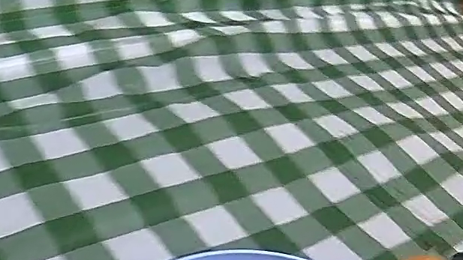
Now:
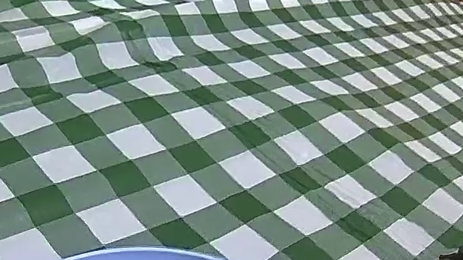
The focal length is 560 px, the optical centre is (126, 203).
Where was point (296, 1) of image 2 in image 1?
[371, 24]
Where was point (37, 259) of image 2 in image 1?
[150, 257]
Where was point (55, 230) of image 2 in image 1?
[166, 231]
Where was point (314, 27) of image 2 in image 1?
[388, 50]
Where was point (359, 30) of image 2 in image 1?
[430, 54]
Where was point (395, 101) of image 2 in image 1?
out of view
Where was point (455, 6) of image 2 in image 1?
out of view
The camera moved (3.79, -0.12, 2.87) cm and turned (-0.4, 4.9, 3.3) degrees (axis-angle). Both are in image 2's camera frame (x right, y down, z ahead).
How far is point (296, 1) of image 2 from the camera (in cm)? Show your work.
In image 1: (371, 24)
Lens distortion: too large to triangulate
Estimated depth: about 68.5 cm
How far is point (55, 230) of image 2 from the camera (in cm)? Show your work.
In image 1: (166, 231)
Lens distortion: small
Corrected for the turn = (166, 231) rotated by (0.4, -4.9, -3.3) degrees = (119, 226)
Disparity in x = 119 - 55 = 64 px
Pixels from centre = 119 - 126 = -7 px
Depth = (focal length * move right - pixels from centre * move ahead) / disparity = (560 * 3.79 - (-7) * 2.87) / 64 = (2122.4 - (-20.09)) / 64 = 2142.49 / 64 = 33.5 cm
